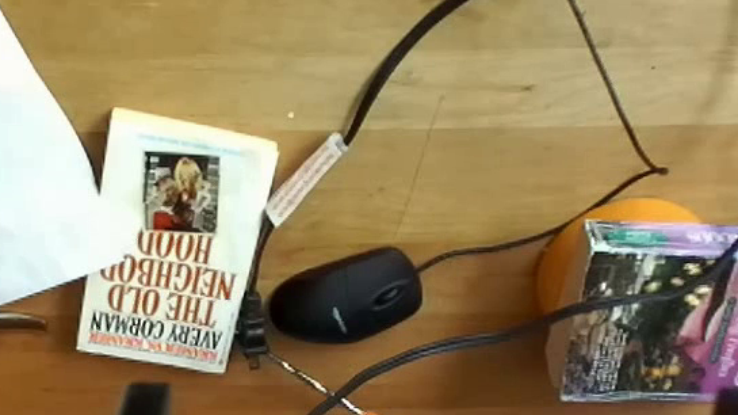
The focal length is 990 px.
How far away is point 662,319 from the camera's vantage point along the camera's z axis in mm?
618

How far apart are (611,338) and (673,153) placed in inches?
4.95

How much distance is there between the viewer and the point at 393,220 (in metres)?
0.67

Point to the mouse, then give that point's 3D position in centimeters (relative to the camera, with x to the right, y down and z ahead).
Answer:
[345, 294], at (-1.6, 5.9, 66.4)

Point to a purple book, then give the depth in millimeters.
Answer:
[668,335], 623 millimeters

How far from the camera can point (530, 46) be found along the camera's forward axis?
615 mm

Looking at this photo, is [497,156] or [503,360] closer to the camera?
[497,156]

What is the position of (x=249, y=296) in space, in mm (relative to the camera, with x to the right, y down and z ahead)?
(-81, 60, 671)

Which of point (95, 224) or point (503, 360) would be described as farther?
point (503, 360)

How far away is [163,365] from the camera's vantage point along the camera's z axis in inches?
28.07

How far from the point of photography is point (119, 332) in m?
0.67

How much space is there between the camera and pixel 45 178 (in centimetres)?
62.4

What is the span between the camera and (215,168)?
0.62 metres

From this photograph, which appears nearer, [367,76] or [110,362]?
[367,76]

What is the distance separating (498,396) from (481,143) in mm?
211

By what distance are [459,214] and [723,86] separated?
6.78 inches

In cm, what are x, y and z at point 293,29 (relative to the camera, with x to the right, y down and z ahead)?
(-4.6, -10.4, 59.7)

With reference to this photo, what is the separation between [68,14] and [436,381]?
36.7 cm

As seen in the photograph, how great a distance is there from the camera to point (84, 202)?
0.63m

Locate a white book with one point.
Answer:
[174,270]
